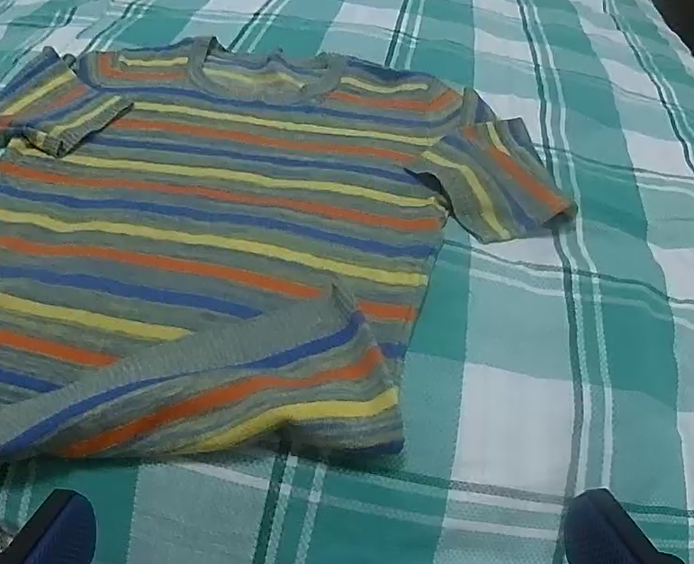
### Depth ordering question: the surface at <451, 273> in front of the surface at <685, 58> relative to the camera? Format: JSON
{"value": true}

### Under 20 centimetres from the camera, the surface at <515, 479>? Format: JSON
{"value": false}

### How much distance lies between the surface at <471, 399> and the surface at <685, 58>, point to point? I need it in centimeters. Round it. Format: JSON
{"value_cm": 78}

### Give me the depth of the surface at <465, 496>. I need it in centimeters. Round it. Format: JSON
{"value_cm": 30}

### Looking at this photo, what's the depth of the surface at <257, 352>? I need it in centimeters. Round it. Format: JSON
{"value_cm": 33}

### Measure the surface at <374, 314> to the surface at <257, 352>, straight line. I need it in centimeters. Round it. Format: JSON
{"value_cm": 8}

### From this vantage point, how far off is the surface at <374, 314>? I need it in centimeters. Round it. Format: JSON
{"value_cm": 36}

